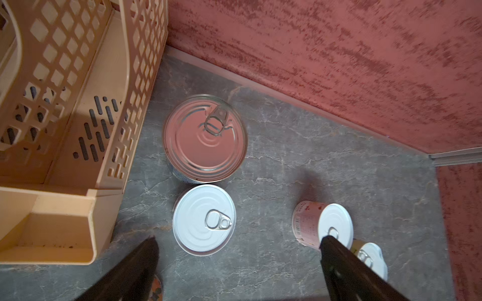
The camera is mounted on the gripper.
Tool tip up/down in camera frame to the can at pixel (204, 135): up
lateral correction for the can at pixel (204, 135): left
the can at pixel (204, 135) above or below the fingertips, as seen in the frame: above
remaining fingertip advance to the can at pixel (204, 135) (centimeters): 10.0
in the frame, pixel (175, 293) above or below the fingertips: below
